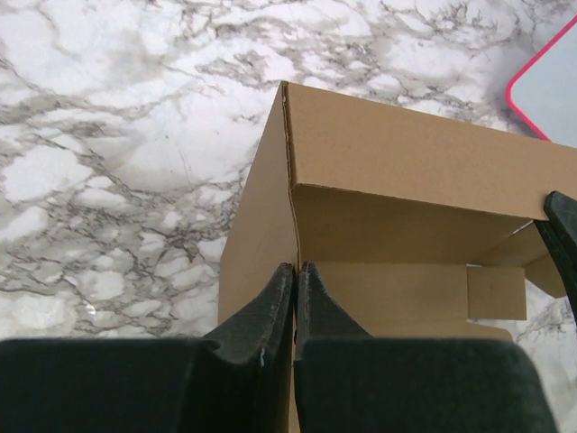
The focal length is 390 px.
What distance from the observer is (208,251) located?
332 millimetres

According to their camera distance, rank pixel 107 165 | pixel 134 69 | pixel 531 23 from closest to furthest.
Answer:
pixel 107 165
pixel 134 69
pixel 531 23

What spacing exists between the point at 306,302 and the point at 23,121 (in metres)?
0.312

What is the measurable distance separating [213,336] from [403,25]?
501mm

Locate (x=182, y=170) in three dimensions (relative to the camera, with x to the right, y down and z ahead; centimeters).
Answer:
(-9.0, -4.0, 34.2)

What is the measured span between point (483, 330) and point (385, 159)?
0.812ft

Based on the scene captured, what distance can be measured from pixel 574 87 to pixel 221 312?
0.483 meters

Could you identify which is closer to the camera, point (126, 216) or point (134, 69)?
point (126, 216)

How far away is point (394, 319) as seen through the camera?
32.0 cm

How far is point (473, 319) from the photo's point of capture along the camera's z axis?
363 millimetres

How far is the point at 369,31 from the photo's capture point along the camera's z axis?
0.455 m

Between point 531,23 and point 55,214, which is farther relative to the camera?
point 531,23

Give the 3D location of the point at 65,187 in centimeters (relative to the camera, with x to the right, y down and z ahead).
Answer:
(-17.0, -2.2, 31.0)

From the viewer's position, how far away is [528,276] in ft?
1.183

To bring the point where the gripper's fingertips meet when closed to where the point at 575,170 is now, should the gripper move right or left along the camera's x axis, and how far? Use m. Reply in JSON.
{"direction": "right", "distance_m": 0.176}

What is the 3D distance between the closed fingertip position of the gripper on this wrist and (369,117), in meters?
0.088

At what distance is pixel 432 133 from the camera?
201 mm

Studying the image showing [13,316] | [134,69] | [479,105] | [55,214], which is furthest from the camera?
[479,105]

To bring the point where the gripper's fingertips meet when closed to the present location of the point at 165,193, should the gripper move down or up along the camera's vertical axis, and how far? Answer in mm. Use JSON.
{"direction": "up", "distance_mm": 39}

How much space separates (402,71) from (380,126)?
12.17 inches

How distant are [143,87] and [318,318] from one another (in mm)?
323

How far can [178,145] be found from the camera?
1.137 ft

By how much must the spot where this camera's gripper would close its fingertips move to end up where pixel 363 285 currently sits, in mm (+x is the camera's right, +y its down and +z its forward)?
(59, 37, 170)

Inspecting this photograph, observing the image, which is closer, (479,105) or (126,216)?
(126,216)

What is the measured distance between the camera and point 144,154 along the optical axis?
335 millimetres

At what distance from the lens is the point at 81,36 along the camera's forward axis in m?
0.345

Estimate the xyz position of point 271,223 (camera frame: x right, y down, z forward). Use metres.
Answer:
(-0.007, 0.003, 0.180)
